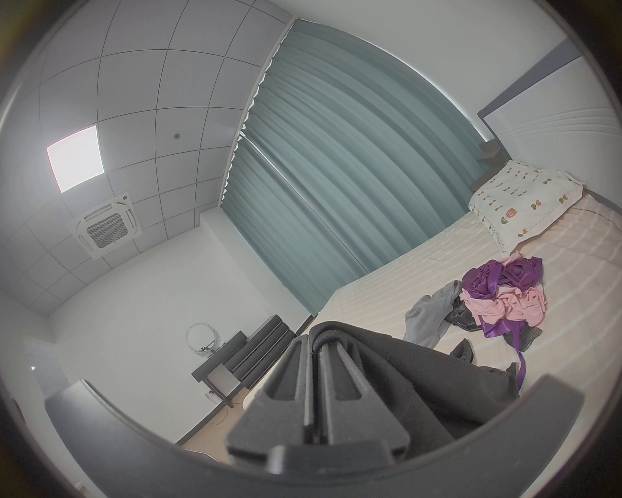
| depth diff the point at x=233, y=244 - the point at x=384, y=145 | 173 centimetres |
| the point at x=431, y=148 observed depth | 105 centimetres |
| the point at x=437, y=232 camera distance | 130 centimetres |
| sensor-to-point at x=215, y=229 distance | 292 centimetres |
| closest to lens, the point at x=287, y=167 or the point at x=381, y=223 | the point at x=381, y=223 |
